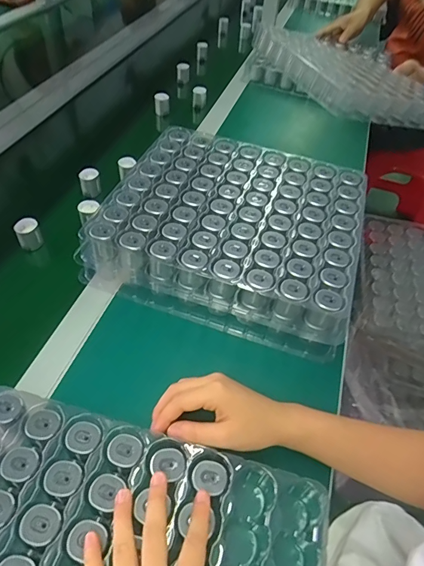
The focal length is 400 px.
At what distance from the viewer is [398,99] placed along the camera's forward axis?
25.09 inches

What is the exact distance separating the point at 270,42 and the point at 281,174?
1.050ft

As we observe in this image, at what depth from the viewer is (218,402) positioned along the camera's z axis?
36.8cm

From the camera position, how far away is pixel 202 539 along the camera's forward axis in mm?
301

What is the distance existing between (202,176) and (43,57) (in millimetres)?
1356

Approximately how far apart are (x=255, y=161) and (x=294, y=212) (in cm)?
13.3

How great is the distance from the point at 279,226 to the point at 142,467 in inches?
12.99

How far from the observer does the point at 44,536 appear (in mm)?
310

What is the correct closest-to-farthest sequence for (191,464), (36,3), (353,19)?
1. (191,464)
2. (353,19)
3. (36,3)

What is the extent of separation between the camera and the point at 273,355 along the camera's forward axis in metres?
0.492

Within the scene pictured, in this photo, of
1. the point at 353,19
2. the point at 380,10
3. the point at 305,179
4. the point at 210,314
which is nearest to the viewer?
the point at 210,314

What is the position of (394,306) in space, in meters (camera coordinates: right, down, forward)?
(0.339, 0.044, 0.740)

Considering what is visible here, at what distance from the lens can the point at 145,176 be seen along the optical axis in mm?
575

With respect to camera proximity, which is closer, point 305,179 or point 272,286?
point 272,286

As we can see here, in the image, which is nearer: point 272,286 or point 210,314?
point 272,286

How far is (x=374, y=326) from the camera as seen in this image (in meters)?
0.707

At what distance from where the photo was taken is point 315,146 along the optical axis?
1.083m

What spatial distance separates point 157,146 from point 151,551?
52.8cm

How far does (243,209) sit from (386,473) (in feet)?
1.133

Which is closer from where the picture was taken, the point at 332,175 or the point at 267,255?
the point at 267,255

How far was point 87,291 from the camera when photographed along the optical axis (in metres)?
0.516

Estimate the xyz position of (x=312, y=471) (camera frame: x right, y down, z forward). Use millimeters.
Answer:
(95, 179, 379)

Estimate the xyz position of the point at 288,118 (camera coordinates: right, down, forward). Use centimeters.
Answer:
(20.2, -43.1, 104.9)
